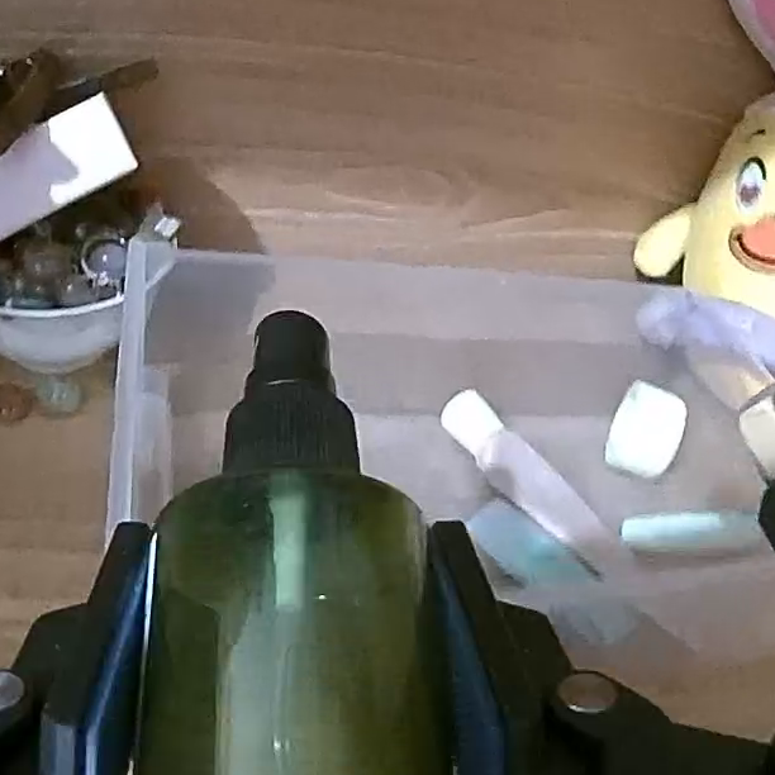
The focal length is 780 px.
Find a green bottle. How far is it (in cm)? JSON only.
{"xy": [290, 761], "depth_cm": 7.6}
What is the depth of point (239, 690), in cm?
8.2
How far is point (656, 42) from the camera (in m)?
0.370
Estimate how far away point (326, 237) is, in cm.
41.3
